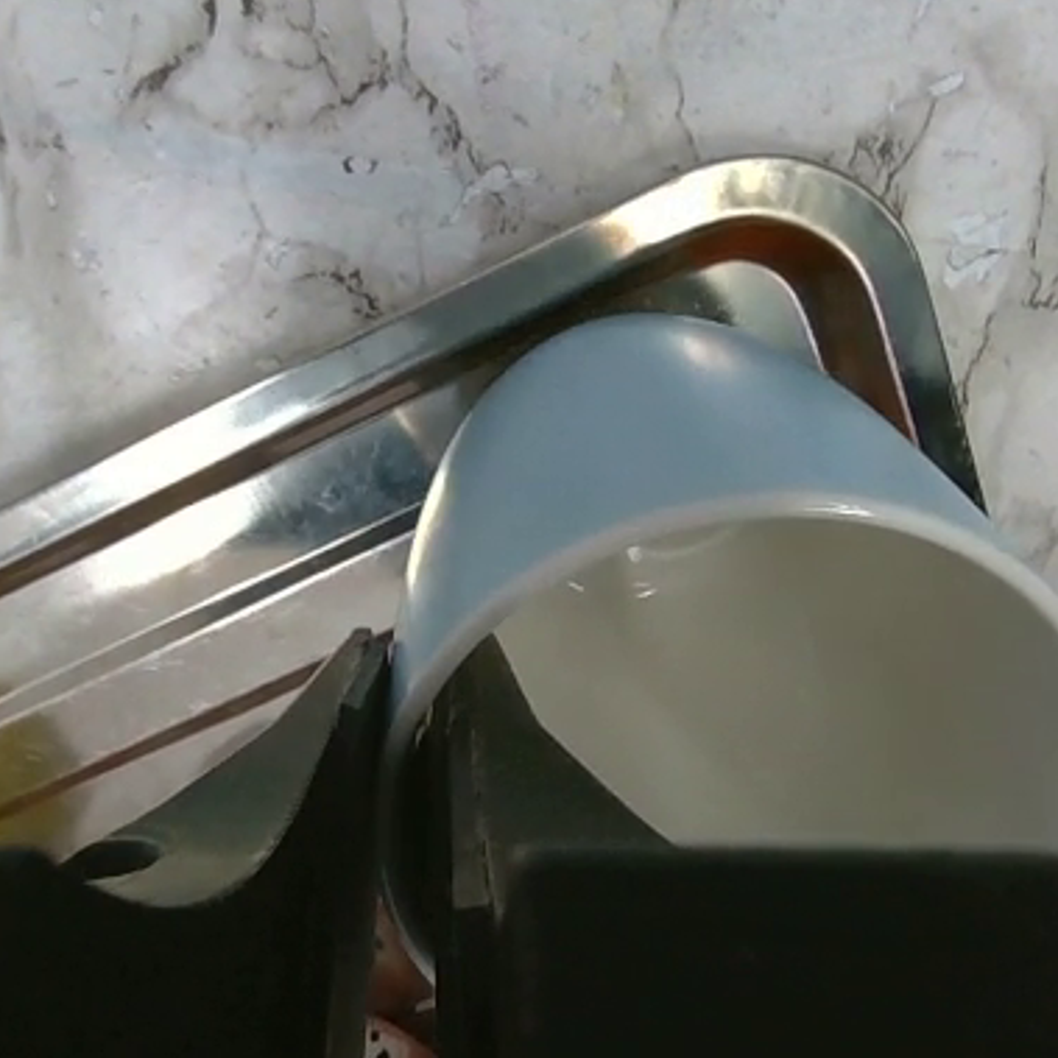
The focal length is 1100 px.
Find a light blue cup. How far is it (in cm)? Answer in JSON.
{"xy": [749, 604], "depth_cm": 18.2}
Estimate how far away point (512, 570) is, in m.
0.11
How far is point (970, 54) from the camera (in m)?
0.19
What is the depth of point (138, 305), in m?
0.20
